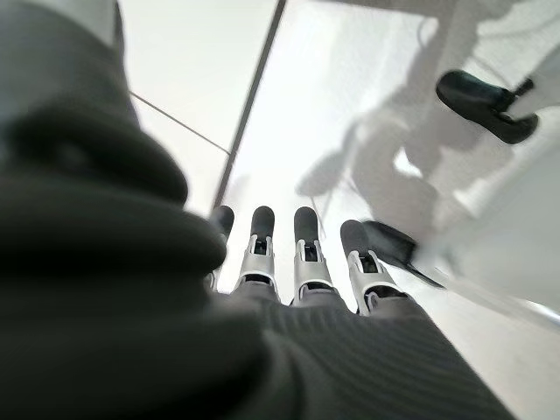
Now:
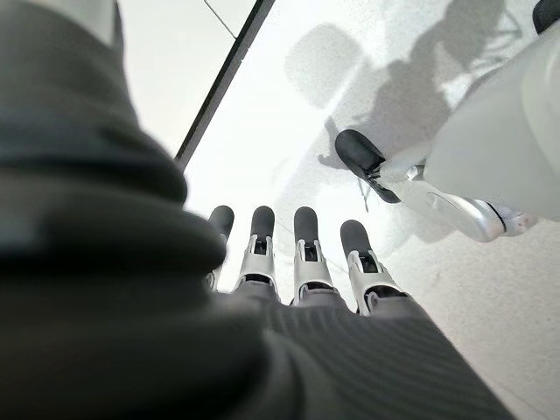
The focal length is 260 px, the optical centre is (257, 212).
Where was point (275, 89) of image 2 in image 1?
[280, 191]
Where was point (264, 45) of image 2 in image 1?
[259, 152]
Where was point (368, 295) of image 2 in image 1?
on the gripper
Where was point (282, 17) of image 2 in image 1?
[271, 124]
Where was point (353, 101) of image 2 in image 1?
[365, 188]
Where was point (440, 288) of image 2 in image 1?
[520, 368]
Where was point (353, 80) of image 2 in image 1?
[358, 170]
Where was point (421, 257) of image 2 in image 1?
[491, 339]
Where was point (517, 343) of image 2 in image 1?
out of view
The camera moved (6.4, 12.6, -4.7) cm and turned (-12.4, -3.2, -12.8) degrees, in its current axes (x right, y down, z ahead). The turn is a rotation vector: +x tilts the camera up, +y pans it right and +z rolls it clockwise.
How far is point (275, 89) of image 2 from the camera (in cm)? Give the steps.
Match in image 1: (280, 191)
Lens distortion: small
With the camera's turn undone = (280, 191) rotated by (12.4, 3.2, 12.8) degrees = (307, 140)
Shift in y = 140 - 89 = 51 px
Pixels from centre = 140 - 212 = -72 px
Depth = (focal length * move down - pixels from centre * move ahead) / shift = (260 * 12.6 - (-72) * (-4.7)) / 51 = (3276 - 338.4) / 51 = 2937.6 / 51 = 57.6 cm
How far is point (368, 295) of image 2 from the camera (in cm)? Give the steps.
Match in image 1: it moves with the camera, so can't triangulate
Depth ≈ 8.6 cm
